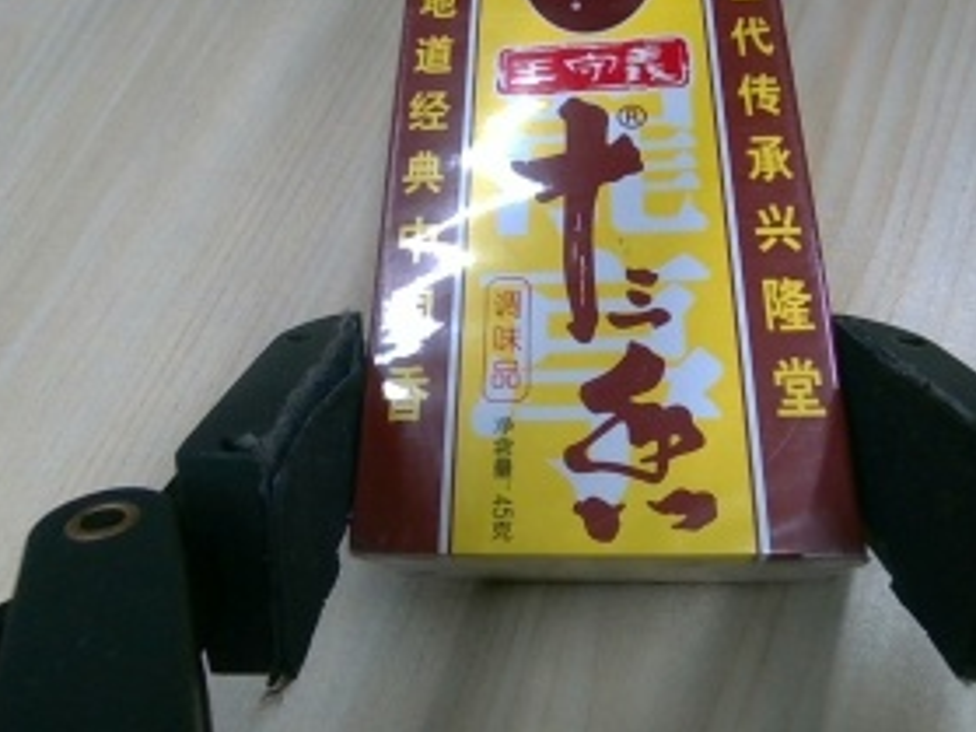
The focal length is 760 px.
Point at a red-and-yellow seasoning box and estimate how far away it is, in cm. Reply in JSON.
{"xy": [599, 229], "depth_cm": 8.8}
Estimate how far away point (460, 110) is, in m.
0.10
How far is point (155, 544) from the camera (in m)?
0.06
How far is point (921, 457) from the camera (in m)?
0.07
